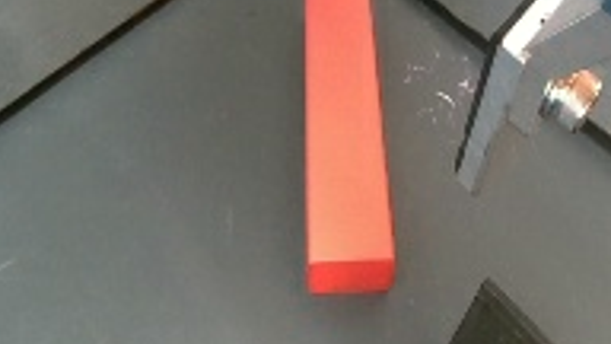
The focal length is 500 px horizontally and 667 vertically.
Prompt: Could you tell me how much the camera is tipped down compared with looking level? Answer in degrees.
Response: About 56°

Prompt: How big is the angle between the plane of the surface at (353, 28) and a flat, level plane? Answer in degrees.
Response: About 1°

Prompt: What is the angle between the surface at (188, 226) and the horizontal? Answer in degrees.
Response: About 0°

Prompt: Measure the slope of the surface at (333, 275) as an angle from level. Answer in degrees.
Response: About 84°

